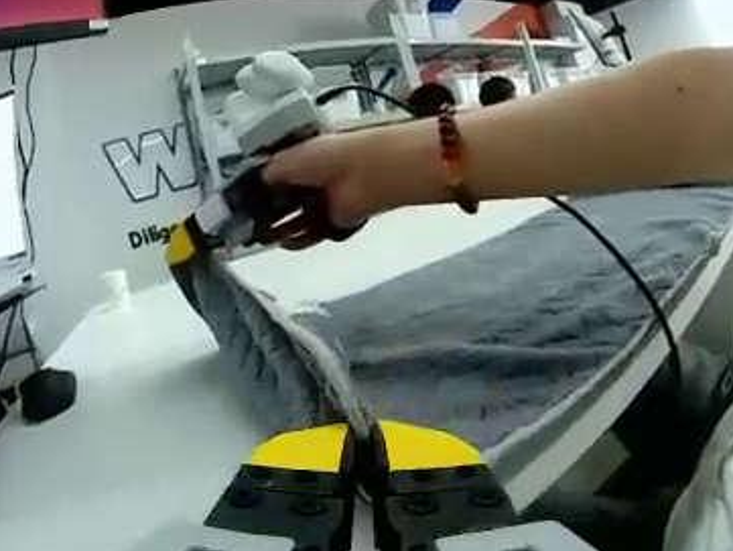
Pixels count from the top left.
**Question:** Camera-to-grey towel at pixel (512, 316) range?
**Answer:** 296 millimetres

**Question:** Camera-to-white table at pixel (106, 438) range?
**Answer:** 252 millimetres

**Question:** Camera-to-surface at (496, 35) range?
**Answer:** 3957 millimetres

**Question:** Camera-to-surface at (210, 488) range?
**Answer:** 184 millimetres

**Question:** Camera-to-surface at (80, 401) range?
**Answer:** 331 millimetres

